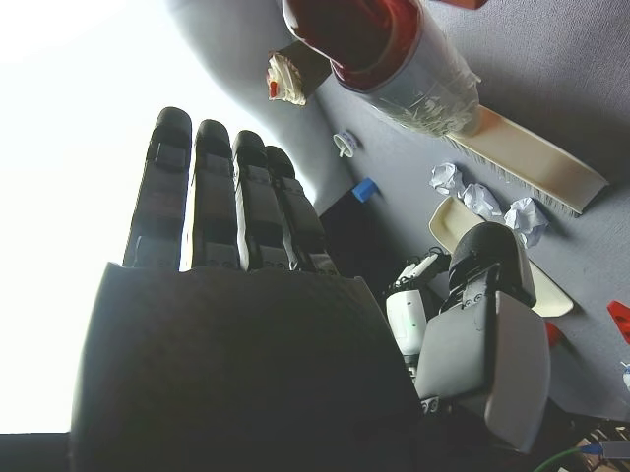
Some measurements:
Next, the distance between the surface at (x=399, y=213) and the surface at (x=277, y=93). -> 317 millimeters
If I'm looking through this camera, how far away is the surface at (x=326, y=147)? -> 598 millimeters
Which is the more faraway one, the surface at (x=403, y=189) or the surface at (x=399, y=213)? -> The surface at (x=399, y=213)
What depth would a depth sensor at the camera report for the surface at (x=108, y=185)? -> 478 millimeters
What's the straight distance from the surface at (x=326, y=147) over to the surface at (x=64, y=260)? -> 468 millimeters
